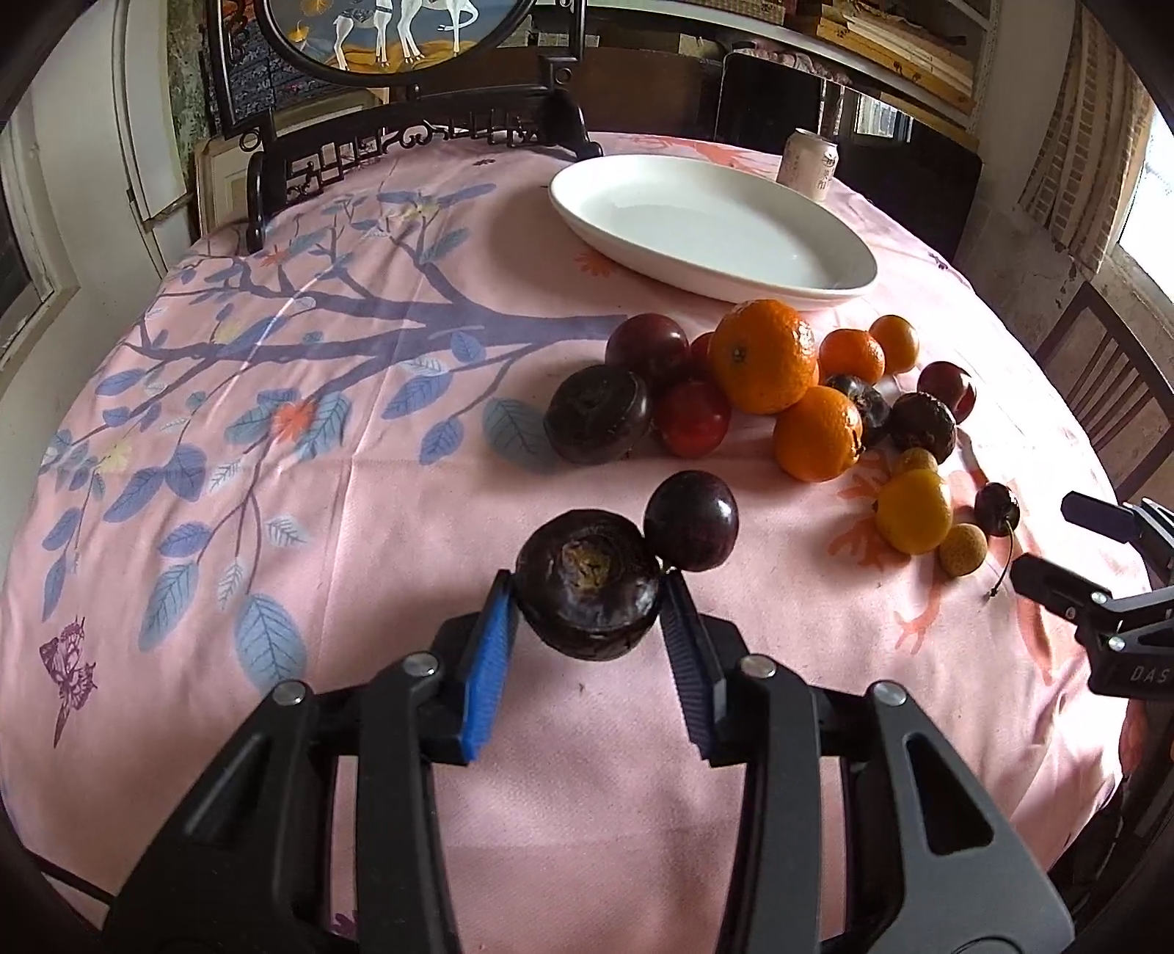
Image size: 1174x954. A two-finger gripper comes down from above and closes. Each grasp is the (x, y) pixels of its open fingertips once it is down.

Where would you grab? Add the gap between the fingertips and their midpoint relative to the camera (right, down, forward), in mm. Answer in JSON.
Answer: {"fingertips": [[872, 472], [932, 575]], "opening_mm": 55, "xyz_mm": [137, 25, 160]}

